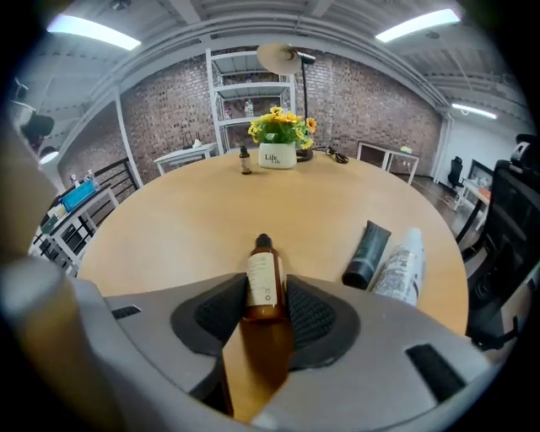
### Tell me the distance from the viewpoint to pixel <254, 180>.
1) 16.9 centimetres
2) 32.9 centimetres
2)

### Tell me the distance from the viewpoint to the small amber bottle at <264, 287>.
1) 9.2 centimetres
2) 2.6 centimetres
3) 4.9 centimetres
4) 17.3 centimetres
1)

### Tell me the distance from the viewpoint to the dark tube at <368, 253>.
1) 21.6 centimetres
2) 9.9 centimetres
2)

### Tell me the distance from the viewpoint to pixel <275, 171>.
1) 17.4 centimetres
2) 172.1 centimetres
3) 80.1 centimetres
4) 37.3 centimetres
4)

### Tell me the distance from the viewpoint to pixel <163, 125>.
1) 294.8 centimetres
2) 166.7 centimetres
2)

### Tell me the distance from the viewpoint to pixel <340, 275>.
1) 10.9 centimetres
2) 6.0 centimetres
1)

